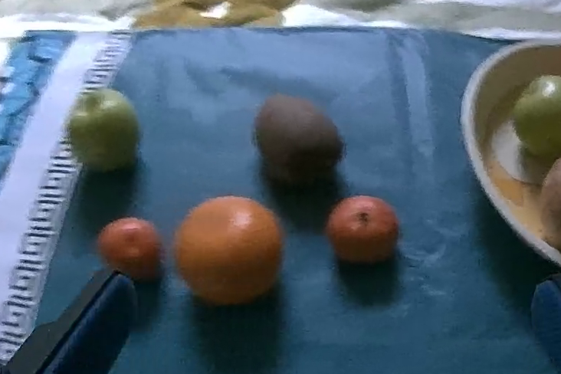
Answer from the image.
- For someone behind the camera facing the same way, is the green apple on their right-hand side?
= no
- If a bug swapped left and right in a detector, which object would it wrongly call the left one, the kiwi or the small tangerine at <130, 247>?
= the kiwi
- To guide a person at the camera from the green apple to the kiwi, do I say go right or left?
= right
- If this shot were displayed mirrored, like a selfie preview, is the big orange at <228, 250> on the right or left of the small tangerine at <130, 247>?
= left
